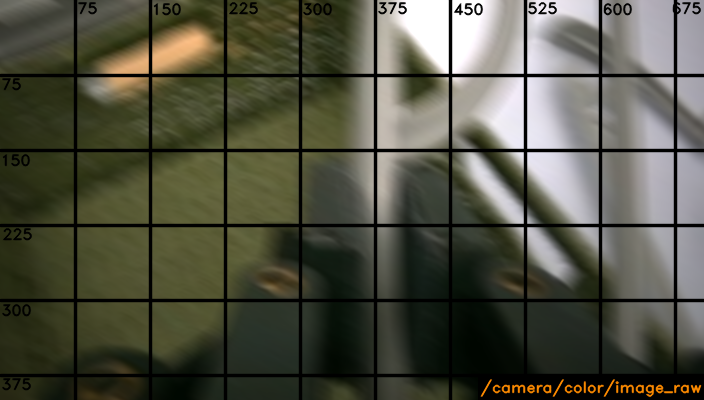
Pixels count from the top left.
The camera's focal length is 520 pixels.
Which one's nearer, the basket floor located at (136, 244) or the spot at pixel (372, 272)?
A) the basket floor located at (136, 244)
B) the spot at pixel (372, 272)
B) the spot at pixel (372, 272)
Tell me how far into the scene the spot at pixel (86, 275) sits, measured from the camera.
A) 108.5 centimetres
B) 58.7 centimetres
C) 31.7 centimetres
C) 31.7 centimetres
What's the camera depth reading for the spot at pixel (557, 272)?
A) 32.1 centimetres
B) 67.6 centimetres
A) 32.1 centimetres
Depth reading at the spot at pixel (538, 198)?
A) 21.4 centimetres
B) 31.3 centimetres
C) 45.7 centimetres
A) 21.4 centimetres
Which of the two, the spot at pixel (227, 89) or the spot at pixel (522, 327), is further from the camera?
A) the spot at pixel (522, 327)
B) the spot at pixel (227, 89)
B) the spot at pixel (227, 89)
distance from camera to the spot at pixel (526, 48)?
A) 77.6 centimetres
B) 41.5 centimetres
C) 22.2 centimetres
B) 41.5 centimetres
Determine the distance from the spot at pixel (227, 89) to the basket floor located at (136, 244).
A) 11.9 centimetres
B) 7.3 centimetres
A) 11.9 centimetres
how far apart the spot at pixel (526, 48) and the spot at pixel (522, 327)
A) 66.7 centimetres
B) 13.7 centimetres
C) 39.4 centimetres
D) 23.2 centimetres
C) 39.4 centimetres
